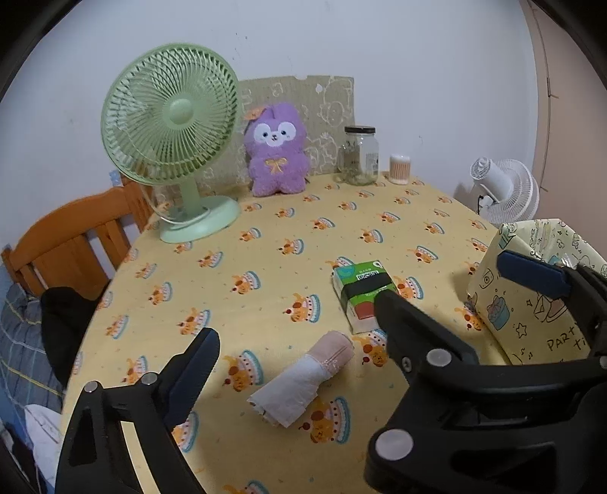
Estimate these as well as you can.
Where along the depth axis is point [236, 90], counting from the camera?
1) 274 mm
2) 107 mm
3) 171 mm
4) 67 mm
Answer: 1)
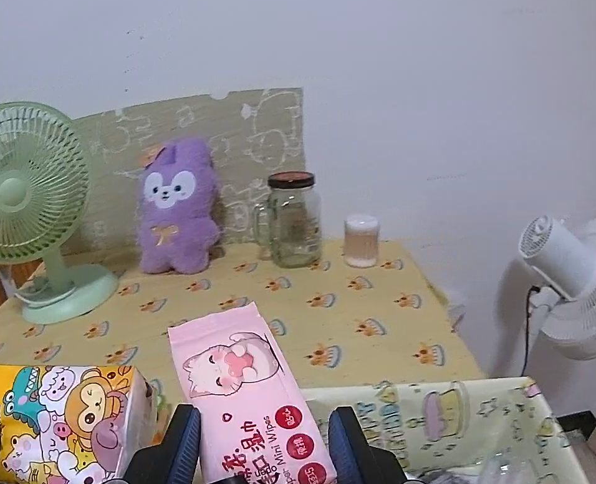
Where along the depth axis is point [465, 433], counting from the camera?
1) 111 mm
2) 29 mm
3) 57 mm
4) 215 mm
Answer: 4)
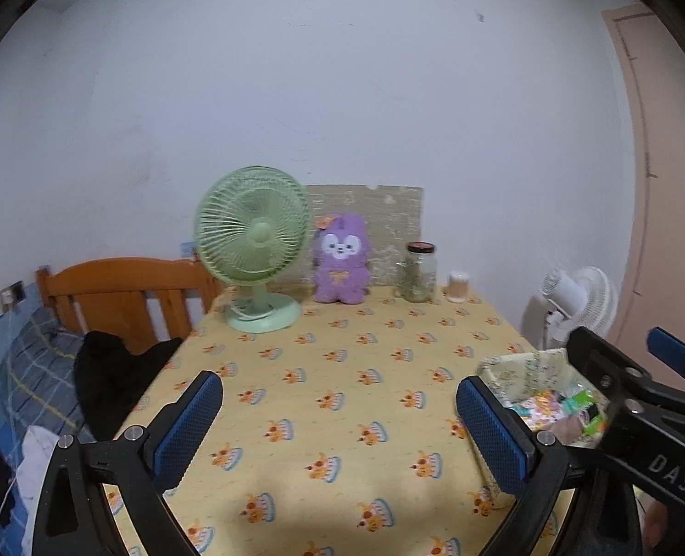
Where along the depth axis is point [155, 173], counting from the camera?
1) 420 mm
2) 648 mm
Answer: 2)
